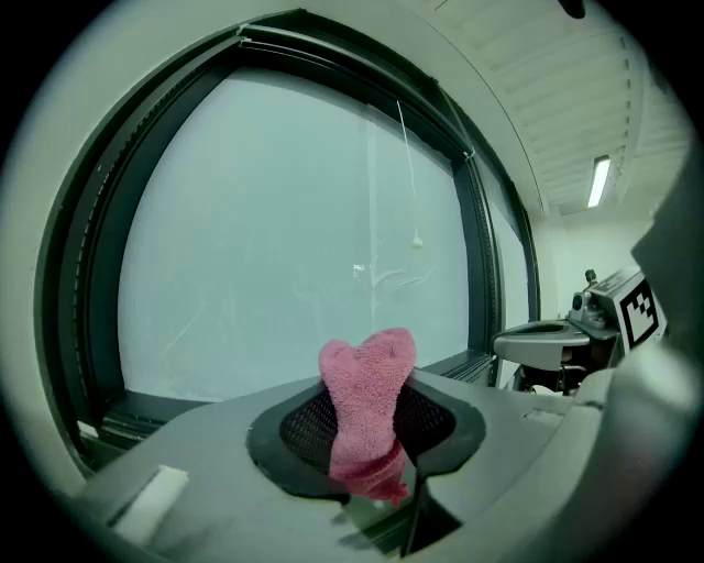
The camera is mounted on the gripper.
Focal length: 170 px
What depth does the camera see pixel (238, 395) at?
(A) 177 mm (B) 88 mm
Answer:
(A) 177 mm
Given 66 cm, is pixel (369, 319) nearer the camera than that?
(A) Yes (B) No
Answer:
(A) Yes
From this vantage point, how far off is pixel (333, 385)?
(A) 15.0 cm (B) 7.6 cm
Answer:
(B) 7.6 cm
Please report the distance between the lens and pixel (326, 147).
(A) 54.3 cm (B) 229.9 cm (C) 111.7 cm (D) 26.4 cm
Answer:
(D) 26.4 cm
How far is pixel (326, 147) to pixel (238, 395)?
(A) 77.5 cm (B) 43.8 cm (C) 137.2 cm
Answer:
(B) 43.8 cm
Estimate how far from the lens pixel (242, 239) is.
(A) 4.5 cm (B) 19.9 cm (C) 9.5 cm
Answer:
(B) 19.9 cm
